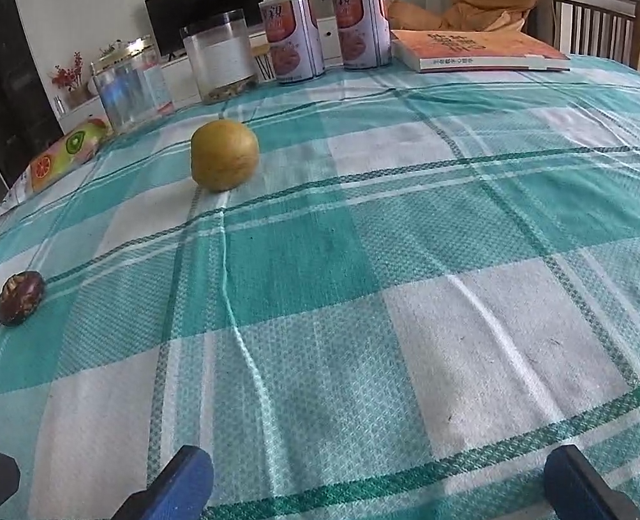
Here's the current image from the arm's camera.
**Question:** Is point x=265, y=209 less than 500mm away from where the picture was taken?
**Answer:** Yes

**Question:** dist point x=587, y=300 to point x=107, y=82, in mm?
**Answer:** 552mm

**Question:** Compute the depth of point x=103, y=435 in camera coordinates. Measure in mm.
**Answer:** 134mm

